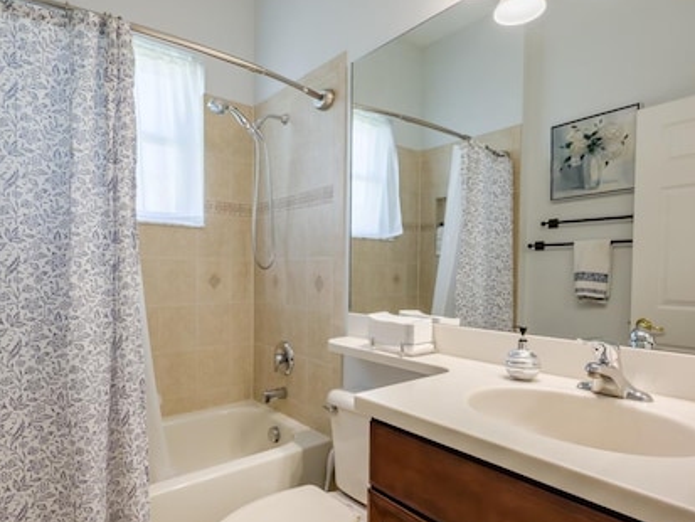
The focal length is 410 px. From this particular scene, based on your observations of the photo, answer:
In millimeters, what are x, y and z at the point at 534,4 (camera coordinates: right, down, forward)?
(505, -697, 1200)

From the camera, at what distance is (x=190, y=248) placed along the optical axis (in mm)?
2107

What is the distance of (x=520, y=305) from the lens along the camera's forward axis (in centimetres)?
119

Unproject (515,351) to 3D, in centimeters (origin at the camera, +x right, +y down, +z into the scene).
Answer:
(43, 24, 107)

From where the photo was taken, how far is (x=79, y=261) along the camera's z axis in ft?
3.66

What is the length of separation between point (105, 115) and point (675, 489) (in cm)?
154

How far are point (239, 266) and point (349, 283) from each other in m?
0.88

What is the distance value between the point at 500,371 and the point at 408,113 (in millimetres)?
964

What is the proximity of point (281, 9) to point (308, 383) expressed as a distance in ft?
6.19

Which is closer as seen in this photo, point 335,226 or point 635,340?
point 635,340

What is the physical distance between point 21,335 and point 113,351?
0.78 feet

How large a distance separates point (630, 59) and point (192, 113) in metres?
1.84

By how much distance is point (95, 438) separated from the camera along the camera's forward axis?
3.61 feet

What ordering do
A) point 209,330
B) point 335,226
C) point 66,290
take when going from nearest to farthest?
point 66,290 < point 335,226 < point 209,330

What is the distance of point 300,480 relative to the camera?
163 cm

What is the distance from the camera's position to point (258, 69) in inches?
68.8

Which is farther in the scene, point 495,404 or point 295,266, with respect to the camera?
point 295,266

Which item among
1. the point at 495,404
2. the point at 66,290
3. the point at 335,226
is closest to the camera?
the point at 495,404

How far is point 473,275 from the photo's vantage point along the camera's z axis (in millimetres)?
1346

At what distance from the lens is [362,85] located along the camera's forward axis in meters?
1.68

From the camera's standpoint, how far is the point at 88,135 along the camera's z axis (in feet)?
3.86

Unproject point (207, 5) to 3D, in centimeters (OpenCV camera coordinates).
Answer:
(-75, -134, 221)

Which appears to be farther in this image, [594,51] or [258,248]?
[258,248]
